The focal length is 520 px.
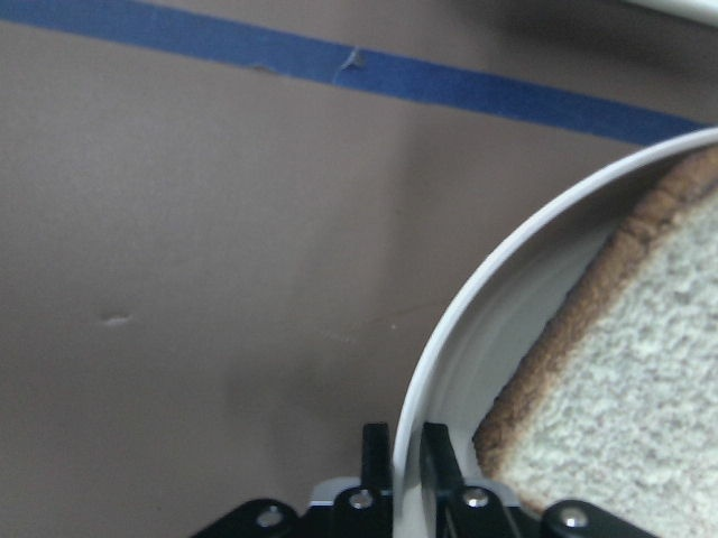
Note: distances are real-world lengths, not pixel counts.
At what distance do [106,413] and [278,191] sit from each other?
0.078 metres

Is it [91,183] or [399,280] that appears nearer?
[91,183]

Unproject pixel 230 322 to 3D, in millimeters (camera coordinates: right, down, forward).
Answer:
(-36, 14, 143)

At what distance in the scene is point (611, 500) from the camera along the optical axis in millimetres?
155

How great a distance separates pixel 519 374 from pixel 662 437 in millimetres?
46

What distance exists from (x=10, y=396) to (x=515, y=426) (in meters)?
0.139

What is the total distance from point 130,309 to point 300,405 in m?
0.054

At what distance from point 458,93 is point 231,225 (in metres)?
0.069

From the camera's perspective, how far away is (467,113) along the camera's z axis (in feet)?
0.453

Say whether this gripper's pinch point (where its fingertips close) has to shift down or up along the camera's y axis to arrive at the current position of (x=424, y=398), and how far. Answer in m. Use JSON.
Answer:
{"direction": "up", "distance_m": 0.020}

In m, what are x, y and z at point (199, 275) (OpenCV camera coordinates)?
(-0.043, 0.001, 0.138)

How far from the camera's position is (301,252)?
14.1 centimetres

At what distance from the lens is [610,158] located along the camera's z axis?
148 mm

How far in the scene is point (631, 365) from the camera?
14.5cm

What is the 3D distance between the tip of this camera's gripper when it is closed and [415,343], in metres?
0.037

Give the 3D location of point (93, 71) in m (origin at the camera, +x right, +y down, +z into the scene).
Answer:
(-0.063, -0.047, 0.121)

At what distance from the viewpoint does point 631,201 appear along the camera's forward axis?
5.71 inches

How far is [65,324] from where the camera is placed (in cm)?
13.5

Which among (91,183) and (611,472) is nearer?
(91,183)

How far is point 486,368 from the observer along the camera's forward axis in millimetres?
155

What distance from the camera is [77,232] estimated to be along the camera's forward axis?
5.11 inches

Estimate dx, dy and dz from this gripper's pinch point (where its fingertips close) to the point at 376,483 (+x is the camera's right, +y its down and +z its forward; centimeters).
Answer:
(-0.9, -0.8, -3.9)

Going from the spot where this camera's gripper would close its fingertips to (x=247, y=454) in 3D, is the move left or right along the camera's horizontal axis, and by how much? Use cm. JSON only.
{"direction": "left", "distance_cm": 4.6}

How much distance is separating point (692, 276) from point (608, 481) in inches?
2.53
